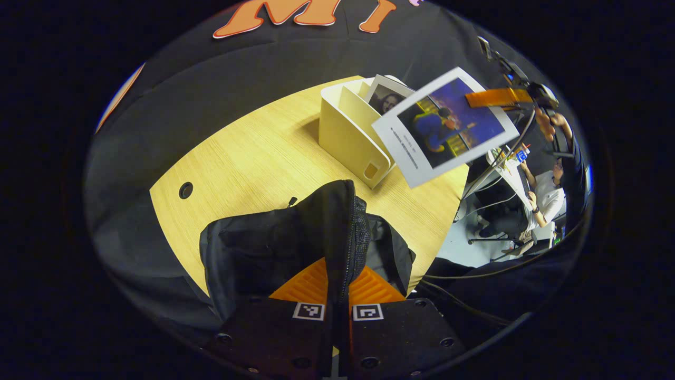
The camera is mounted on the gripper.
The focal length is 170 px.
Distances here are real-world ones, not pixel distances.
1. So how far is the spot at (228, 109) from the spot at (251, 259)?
around 0.52 meters
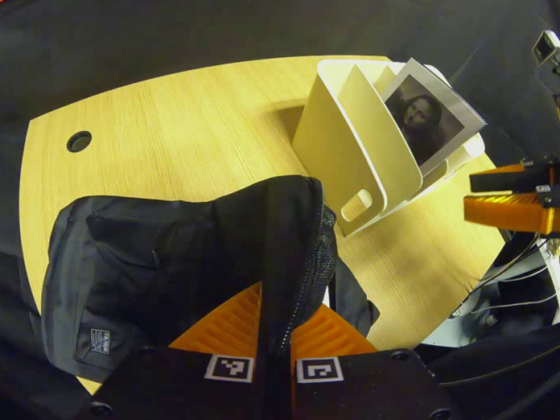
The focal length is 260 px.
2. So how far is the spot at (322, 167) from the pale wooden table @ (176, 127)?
around 0.30 meters
